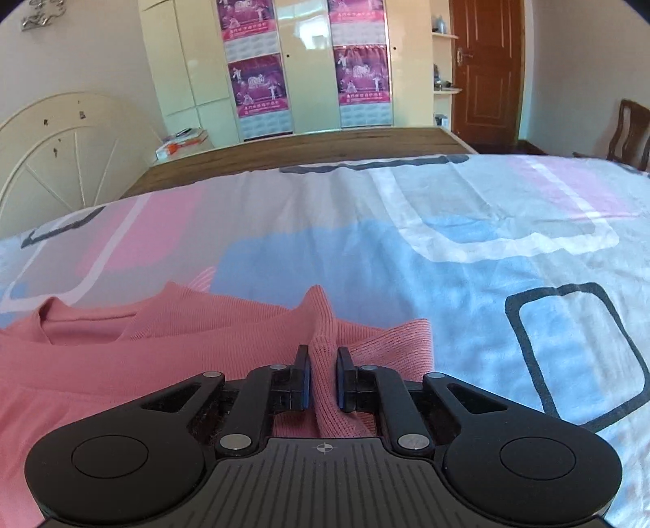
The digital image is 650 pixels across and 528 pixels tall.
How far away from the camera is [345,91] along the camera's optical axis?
6.218ft

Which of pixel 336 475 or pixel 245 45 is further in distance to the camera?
pixel 245 45

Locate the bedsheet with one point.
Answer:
(487, 243)

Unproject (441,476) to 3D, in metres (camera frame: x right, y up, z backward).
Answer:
(0.022, -0.037, -0.046)

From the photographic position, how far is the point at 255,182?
1.118 ft

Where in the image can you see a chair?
(629, 130)

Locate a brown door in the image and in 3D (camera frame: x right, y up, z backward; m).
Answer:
[487,68], at (1.551, 2.055, -2.045)

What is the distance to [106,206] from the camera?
0.384 m

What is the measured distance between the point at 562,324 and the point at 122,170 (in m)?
1.994

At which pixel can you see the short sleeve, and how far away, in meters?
(398, 341), 0.146 meters

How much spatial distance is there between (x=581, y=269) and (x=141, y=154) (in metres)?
2.216

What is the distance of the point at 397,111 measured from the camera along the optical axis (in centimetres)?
200.9

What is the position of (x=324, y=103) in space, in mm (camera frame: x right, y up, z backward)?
(-14, 1322, -1955)

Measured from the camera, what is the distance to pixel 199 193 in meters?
0.344

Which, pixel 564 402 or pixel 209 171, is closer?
pixel 564 402

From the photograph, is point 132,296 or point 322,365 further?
point 132,296

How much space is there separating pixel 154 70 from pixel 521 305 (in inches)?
102.89

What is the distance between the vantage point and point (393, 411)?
0.070 meters

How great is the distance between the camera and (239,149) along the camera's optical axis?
1634 mm

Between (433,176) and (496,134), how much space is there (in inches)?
123.51

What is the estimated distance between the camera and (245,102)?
1904mm
